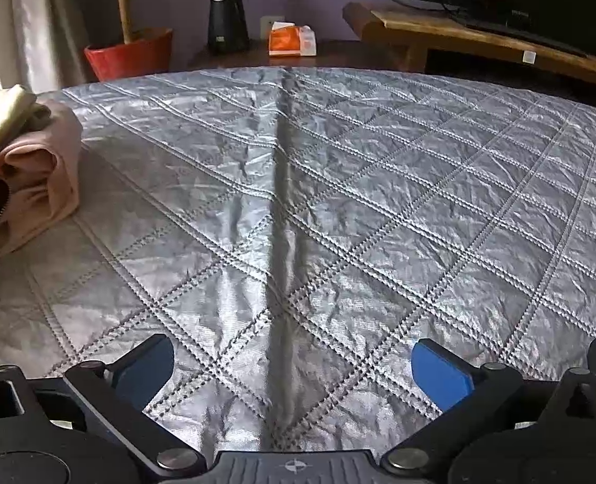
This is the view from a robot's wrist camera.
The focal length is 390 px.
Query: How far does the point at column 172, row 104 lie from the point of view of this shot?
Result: 39.6 centimeters
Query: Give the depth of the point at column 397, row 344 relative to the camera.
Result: 17.5 centimeters
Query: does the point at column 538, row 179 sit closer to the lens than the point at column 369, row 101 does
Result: yes
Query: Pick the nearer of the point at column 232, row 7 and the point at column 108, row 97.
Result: the point at column 108, row 97
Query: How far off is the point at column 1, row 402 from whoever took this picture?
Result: 6.7 centimeters
